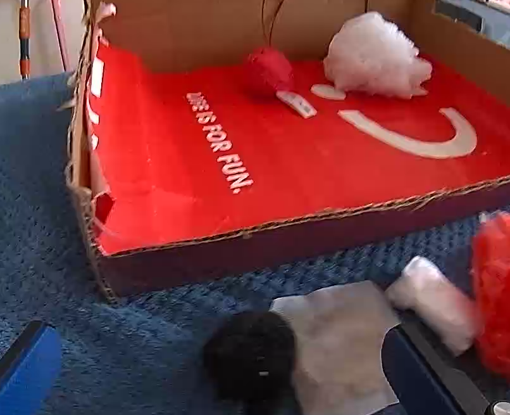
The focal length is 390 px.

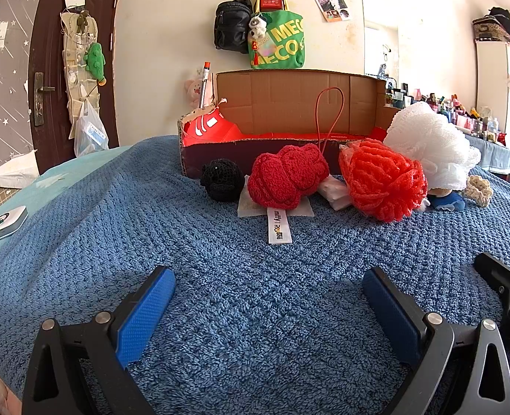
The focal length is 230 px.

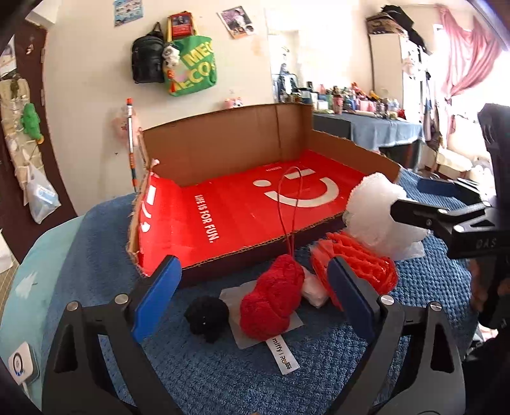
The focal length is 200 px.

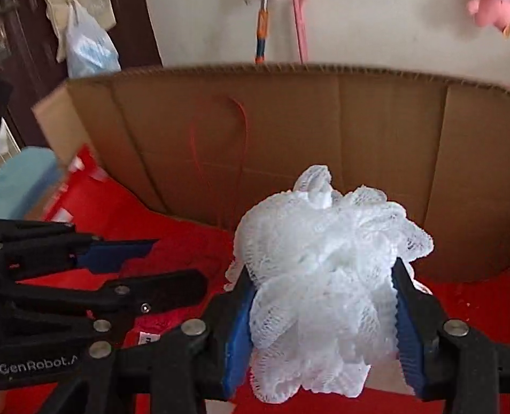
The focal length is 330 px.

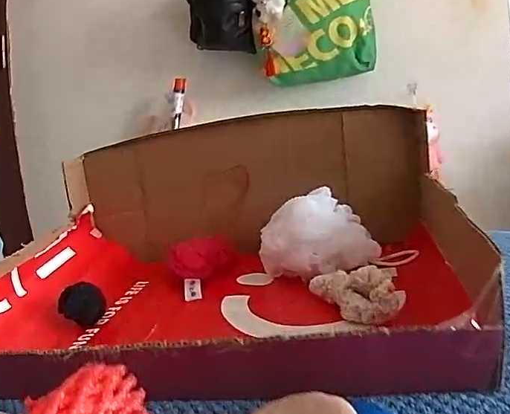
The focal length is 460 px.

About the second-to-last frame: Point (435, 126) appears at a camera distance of 12.3 centimeters.
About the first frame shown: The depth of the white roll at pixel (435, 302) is 15.8 centimeters.
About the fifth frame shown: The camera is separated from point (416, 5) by 128.6 centimeters.
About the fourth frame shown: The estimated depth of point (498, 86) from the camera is 9.5 centimeters.
